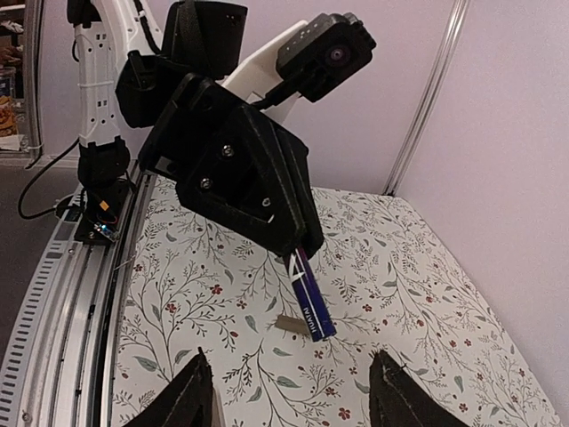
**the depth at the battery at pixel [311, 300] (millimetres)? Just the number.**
114

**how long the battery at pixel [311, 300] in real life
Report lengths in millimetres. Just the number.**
36

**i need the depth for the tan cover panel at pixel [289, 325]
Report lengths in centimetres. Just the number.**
41.5

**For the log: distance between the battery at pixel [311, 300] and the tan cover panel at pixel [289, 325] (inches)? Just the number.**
12.9

